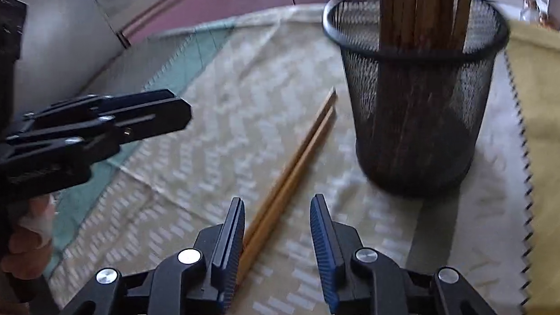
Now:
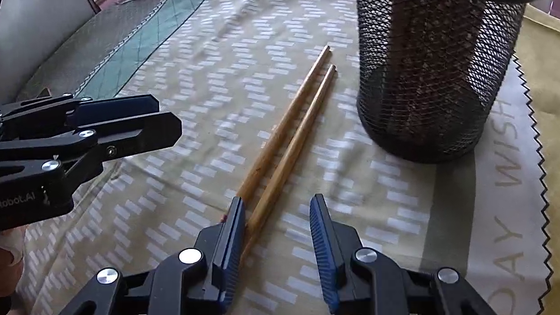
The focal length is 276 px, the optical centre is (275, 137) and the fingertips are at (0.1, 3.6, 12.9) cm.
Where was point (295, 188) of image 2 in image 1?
[297, 220]
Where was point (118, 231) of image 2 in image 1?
[152, 253]
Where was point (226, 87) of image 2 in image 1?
[245, 130]
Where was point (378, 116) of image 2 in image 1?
[369, 158]
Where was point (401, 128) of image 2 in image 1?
[387, 169]
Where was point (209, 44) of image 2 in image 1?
[231, 87]
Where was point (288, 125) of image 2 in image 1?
[293, 164]
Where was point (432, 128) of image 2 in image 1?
[413, 169]
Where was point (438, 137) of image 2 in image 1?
[423, 175]
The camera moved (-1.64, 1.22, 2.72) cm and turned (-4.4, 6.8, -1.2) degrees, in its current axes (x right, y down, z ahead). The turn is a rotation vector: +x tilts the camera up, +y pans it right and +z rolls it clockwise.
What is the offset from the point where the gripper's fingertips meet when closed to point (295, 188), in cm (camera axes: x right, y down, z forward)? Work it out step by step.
Match in image 1: (297, 220)
Lens distortion: small
With the camera's turn undone = (297, 220) rotated by (4.4, -6.8, 1.2) degrees = (263, 197)
Parallax in x = 263 - 295 = -32 px
Pixels from centre = 263 - 275 = -12 px
Depth = (focal length * move right - pixels from centre * move ahead) / parallax = (276 * (-1.64) - (-12) * 2.72) / (-32) = (-452.64 - (-32.64)) / (-32) = -420 / (-32) = 13.1 cm
Right of the camera = (x - centre x) * depth / focal length = (295 - 275) * 13.1 / 276 = 0.9 cm
Down from the camera = (y - centre y) * depth / focal length = (188 - 137) * 13.1 / 276 = 2.4 cm
Offset = (right, down, depth) - fingertips = (0.9, 2.4, 13.1) - (0.1, 3.6, 12.9) = (0.8, -1.2, 0.2) cm
Would closing now pinch that exact spot? maybe
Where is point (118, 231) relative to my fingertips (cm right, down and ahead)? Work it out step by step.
Match in image 1: (152, 253)
Lens distortion: too large to triangulate
Estimated depth ≈ 14.2 cm
Right of the camera ≈ -9.6 cm
Down from the camera ≈ 5.8 cm
Offset = (right, down, depth) - fingertips = (-9.6, 5.8, 14.2) - (0.1, 3.6, 12.9) = (-9.7, 2.2, 1.3) cm
Would closing now pinch that exact spot? no
